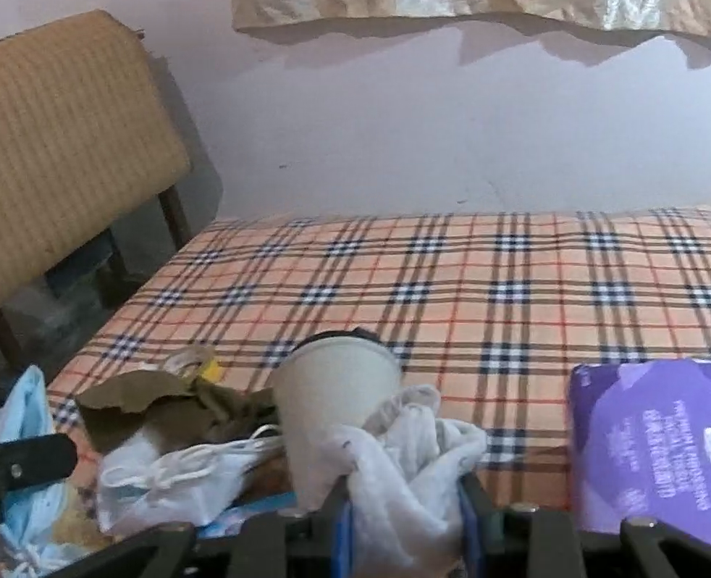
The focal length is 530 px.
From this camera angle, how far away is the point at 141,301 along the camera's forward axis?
2.114 feet

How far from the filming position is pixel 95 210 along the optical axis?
95.9cm

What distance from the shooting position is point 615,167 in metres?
1.003

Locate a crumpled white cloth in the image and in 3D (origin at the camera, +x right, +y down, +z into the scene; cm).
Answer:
[408,488], at (1.2, 4.5, 11.5)

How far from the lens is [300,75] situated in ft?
3.734

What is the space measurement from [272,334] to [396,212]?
765 millimetres

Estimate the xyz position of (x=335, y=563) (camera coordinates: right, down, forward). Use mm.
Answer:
(-4, 47, 84)

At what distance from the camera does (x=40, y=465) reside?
17.4cm

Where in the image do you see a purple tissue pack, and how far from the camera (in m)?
(669,459), 0.219 m

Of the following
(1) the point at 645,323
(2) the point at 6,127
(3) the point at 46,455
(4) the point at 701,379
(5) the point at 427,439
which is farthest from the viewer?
(2) the point at 6,127

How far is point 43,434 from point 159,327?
0.410m

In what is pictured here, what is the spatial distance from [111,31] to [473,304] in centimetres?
99.7

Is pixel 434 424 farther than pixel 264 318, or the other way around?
pixel 264 318

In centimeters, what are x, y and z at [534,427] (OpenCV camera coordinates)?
(12.7, 9.7, 35.8)

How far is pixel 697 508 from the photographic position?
19.1 cm

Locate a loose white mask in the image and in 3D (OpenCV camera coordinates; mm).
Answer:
[184,474], at (-103, 106, 295)

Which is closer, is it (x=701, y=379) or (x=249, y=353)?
(x=701, y=379)

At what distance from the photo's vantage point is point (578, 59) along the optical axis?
92.0cm

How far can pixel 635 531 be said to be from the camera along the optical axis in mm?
75

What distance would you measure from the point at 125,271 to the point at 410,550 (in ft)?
5.345
